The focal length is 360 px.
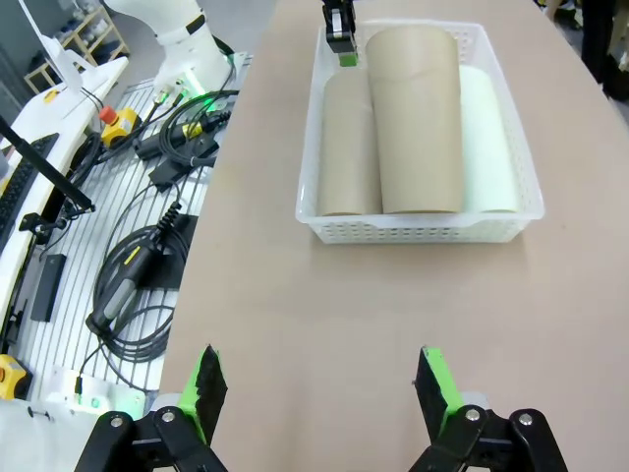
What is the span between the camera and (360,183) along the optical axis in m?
0.294

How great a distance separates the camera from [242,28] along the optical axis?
2.194 m

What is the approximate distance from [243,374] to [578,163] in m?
0.449

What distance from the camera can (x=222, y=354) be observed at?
1.080ft

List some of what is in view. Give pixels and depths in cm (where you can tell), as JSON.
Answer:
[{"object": "basket", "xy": [413, 231]}, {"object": "mint cup", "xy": [486, 138], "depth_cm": 28.2}]

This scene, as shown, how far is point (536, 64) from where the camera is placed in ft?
1.444

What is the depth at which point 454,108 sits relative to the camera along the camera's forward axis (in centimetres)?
25.6

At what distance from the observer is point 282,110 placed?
0.473 meters

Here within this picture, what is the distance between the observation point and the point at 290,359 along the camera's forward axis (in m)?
0.316

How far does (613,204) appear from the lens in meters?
0.314

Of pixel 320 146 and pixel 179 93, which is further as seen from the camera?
pixel 179 93

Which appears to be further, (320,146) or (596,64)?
(596,64)

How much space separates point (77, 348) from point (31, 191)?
1.477 ft

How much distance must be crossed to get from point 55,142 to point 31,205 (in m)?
0.211

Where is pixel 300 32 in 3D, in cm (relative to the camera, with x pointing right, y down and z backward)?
(-3.1, -40.0, -57.8)

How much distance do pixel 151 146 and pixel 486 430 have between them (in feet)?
2.495

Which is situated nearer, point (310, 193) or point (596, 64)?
point (310, 193)

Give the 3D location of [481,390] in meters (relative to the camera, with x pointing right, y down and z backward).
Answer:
(0.141, 0.122, -0.268)
